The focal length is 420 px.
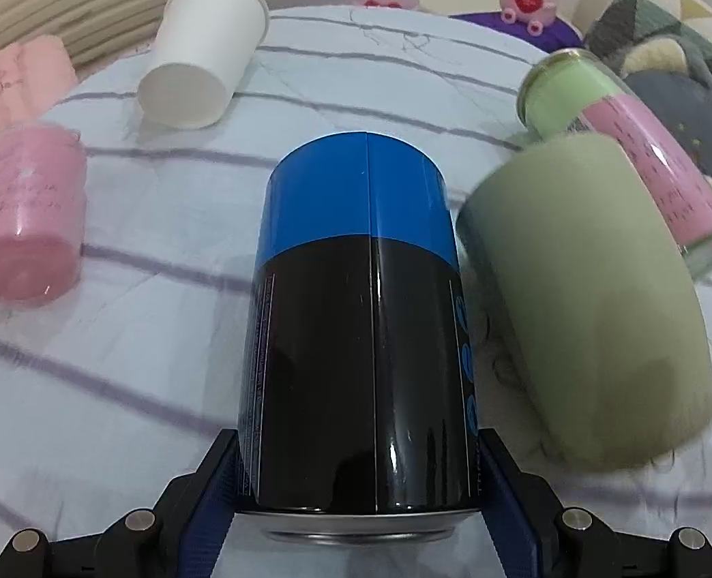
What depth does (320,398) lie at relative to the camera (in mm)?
90

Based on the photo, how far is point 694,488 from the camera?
0.127 m

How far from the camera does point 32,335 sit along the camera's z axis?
15.1cm

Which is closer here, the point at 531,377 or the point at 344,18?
the point at 531,377

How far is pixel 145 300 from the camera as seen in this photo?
16.3 centimetres

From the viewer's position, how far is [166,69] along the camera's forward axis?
0.591 feet

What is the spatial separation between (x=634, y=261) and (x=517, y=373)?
0.067 meters

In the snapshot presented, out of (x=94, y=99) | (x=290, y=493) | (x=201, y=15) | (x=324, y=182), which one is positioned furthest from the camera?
(x=94, y=99)

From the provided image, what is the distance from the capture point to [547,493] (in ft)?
0.256

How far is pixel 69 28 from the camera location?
44.26 inches

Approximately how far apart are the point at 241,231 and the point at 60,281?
0.088 m

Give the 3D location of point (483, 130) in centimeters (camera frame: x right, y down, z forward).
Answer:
(7.6, -9.7, 23.3)

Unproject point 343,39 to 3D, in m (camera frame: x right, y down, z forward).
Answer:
(-0.010, -0.193, 0.283)

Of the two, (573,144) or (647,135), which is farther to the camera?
(647,135)

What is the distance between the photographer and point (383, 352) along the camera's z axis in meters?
0.093

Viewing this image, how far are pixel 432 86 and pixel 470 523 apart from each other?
0.828 feet

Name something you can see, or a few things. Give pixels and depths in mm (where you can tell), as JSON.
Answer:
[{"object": "pink cup", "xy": [24, 221], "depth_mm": 130}, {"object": "white paper cup", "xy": [204, 61], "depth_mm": 186}, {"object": "pale green cup", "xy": [583, 302], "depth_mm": 107}, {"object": "pink-and-green jar", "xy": [631, 146], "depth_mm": 154}, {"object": "blue band", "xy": [330, 192]}, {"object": "striped round table", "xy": [92, 357], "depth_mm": 148}]

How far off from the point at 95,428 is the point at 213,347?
59 mm
